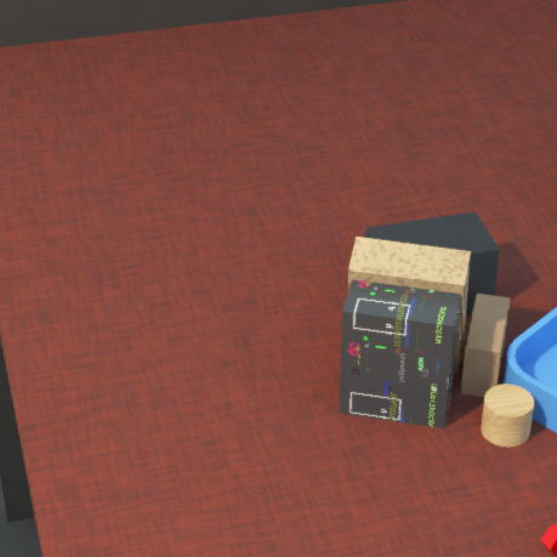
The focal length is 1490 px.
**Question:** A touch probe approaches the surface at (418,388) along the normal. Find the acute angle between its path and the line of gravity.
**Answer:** About 90°

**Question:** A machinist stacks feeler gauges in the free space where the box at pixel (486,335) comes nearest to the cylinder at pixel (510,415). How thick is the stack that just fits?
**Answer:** About 1.6 cm

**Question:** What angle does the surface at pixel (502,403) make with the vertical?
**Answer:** About 90°

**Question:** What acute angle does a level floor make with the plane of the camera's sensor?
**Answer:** About 53°

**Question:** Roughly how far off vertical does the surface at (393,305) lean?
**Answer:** About 90°

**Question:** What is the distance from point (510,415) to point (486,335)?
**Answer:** About 6.9 cm

